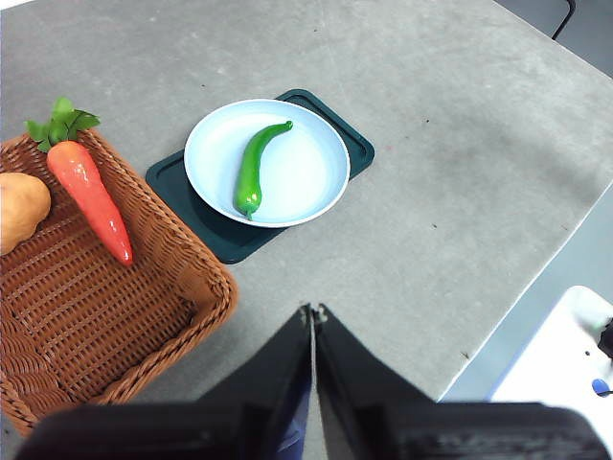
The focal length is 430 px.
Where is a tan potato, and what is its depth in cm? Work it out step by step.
Location: (19, 208)
Opposite edges: (25, 174), (25, 240)
Size in pixels = 240 - 174 = 66 px
Physical size ≈ 6.3 cm
Distance from the camera = focal length * physical size / size in pixels = 430 * 6.3 / 66 = 41.0 cm
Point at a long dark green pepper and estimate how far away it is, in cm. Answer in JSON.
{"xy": [255, 167], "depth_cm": 52.2}
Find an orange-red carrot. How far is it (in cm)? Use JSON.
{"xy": [91, 195], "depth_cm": 43.6}
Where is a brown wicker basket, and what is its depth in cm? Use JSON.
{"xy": [91, 325], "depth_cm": 41.3}
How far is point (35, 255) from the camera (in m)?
0.435
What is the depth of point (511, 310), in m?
0.507
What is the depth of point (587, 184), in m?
0.634
